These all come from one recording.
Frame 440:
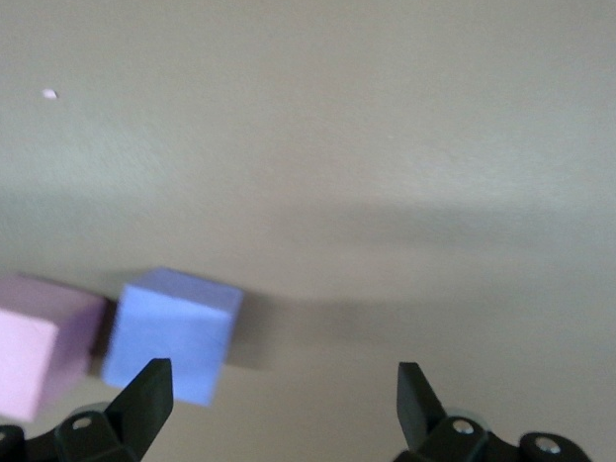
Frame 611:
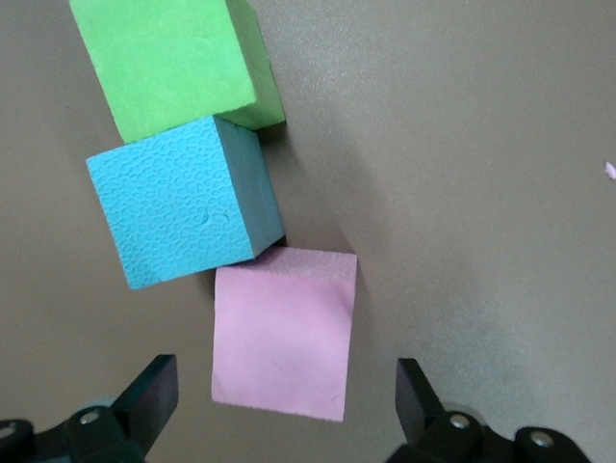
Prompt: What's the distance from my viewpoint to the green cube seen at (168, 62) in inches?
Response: roughly 5.7 in

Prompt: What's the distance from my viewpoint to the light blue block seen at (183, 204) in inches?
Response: roughly 6.0 in

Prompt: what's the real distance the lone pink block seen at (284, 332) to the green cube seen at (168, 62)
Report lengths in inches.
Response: roughly 4.6 in

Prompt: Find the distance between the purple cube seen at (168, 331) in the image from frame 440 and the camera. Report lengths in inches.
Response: roughly 8.7 in

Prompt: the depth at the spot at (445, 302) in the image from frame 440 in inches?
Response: roughly 11.6 in

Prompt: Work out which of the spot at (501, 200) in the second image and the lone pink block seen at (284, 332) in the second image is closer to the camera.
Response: the lone pink block seen at (284, 332) in the second image

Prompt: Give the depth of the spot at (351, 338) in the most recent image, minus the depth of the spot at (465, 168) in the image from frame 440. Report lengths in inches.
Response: -2.7 in

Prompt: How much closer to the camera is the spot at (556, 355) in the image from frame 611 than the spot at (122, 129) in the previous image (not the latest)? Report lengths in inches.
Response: 2.3 in

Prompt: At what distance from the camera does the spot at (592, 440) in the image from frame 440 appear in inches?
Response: roughly 12.5 in

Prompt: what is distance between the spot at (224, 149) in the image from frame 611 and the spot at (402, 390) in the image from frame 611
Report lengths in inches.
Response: roughly 4.6 in

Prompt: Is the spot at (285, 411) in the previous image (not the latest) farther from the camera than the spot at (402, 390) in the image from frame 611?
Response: yes

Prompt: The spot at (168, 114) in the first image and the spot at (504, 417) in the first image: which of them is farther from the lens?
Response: the spot at (504, 417) in the first image

